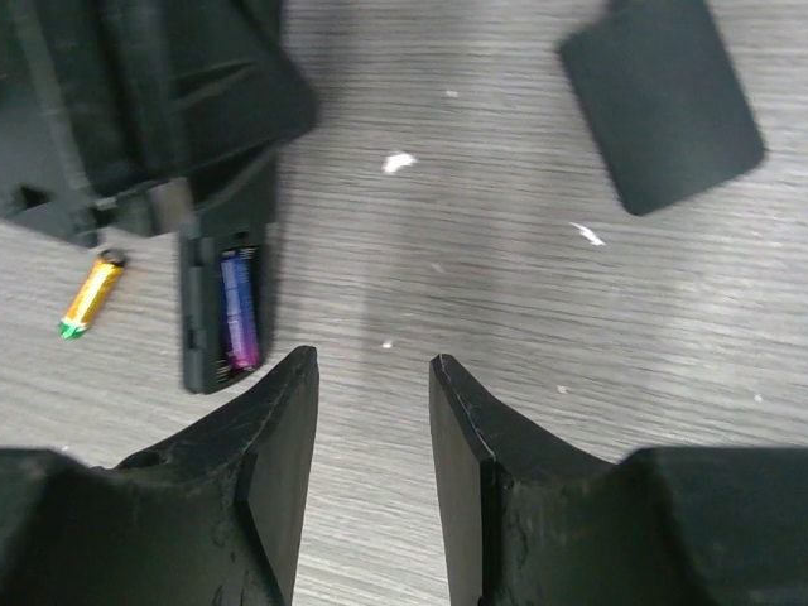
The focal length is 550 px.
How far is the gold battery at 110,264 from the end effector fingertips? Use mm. approx 129 mm
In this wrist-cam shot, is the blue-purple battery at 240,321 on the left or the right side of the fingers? For the blue-purple battery at 240,321, it's left.
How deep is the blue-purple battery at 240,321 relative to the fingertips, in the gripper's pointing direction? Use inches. Something like 1.1 in.
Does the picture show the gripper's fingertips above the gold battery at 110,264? No.
